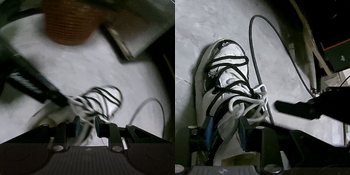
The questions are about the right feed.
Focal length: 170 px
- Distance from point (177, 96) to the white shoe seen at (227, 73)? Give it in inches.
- approx. 3.4 in
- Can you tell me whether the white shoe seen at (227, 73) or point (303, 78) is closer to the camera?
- the white shoe seen at (227, 73)
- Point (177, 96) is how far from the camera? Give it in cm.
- approx. 22.7 cm
